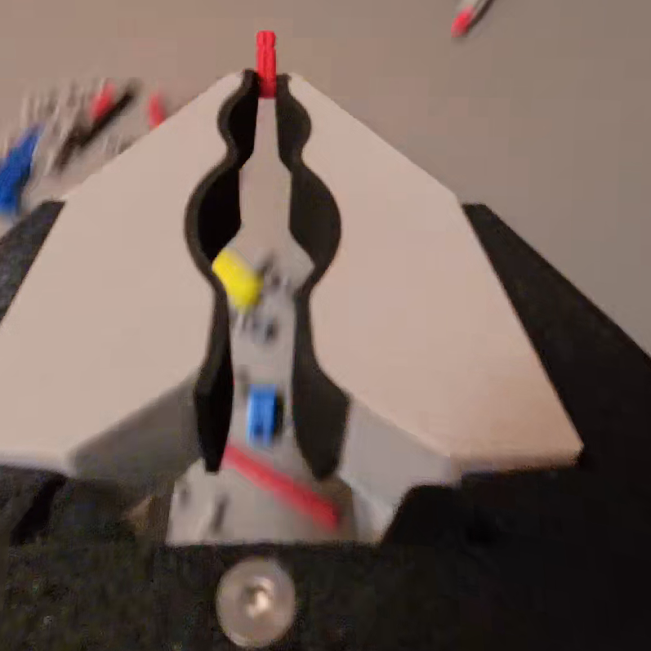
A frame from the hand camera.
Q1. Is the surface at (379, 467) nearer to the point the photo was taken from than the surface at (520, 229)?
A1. Yes

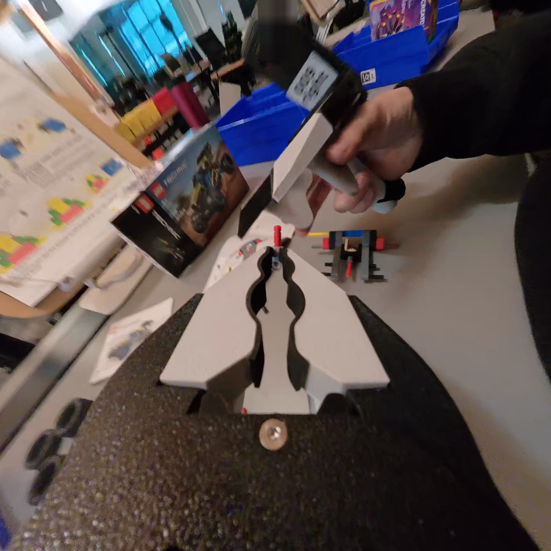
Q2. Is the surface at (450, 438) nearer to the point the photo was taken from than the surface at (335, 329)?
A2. Yes

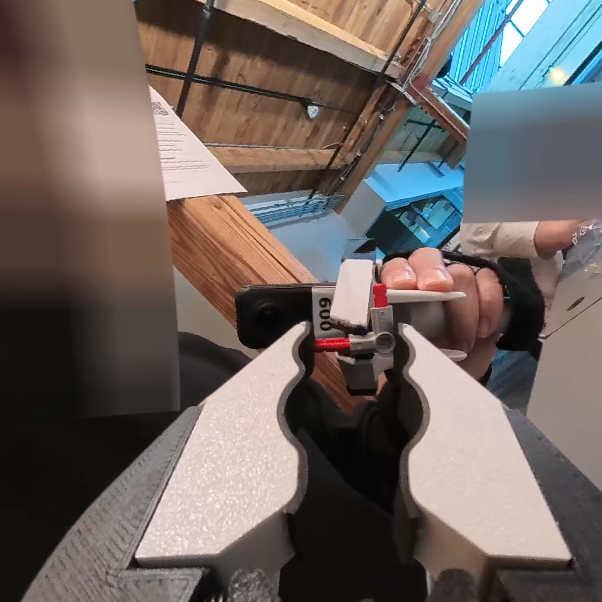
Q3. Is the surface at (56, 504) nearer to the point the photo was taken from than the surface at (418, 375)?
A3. No

